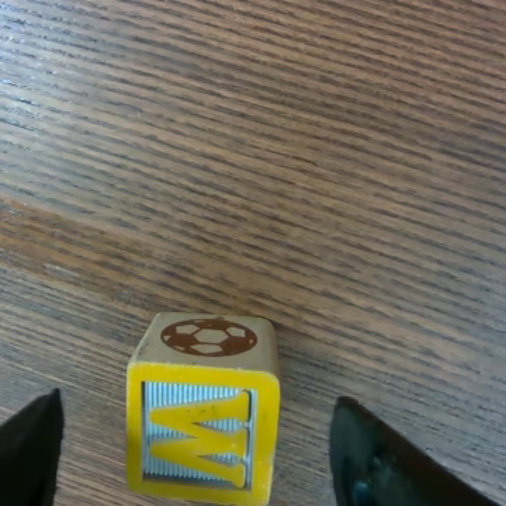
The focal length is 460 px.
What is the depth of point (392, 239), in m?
0.107
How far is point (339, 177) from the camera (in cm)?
10.5
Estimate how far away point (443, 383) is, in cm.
11.2
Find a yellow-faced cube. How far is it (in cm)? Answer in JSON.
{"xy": [203, 377], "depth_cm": 8.2}
